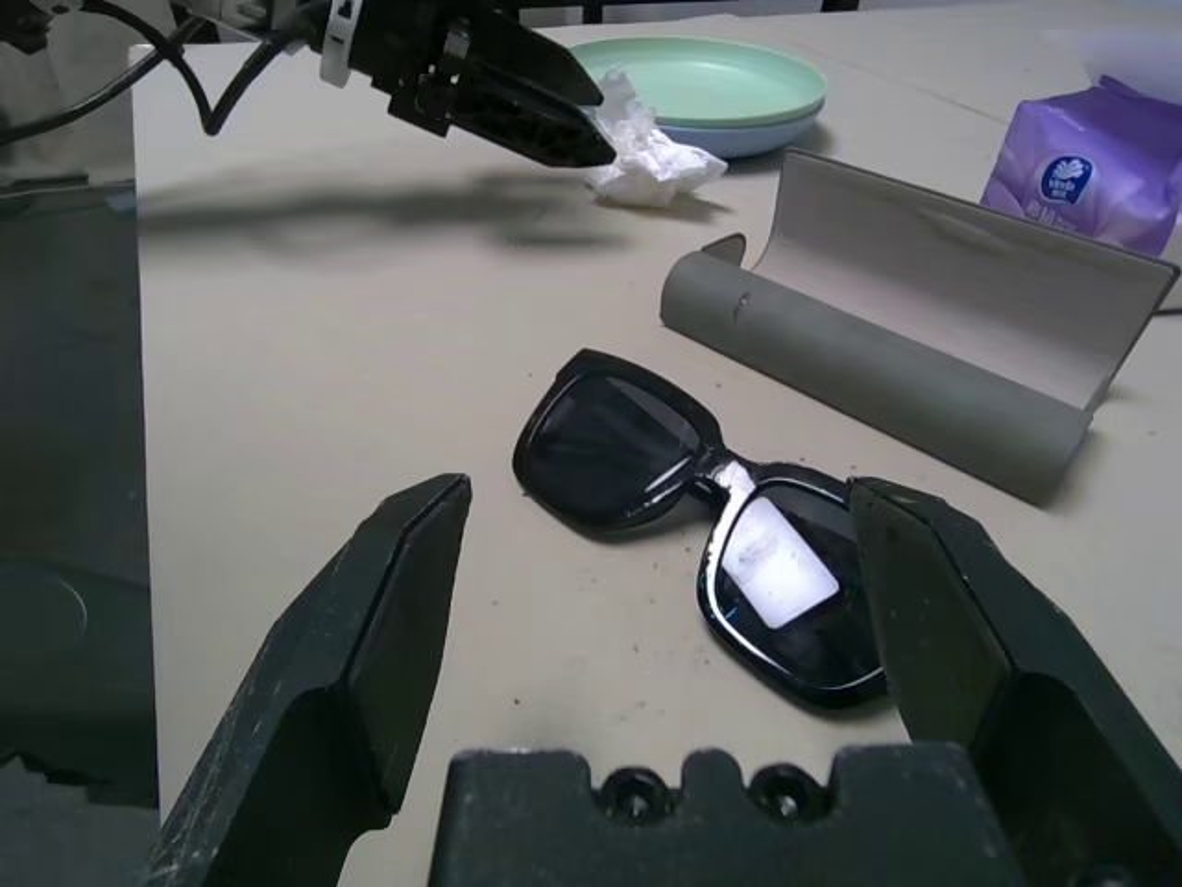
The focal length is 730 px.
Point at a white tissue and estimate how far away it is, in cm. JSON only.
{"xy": [654, 167], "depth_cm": 36.4}
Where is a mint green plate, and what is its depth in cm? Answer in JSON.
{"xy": [704, 84], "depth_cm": 52.2}
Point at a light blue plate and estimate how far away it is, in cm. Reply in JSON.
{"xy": [735, 143], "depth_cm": 41.2}
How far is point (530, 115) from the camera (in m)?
0.327
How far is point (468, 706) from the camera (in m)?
0.157
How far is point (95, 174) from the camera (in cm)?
225.8
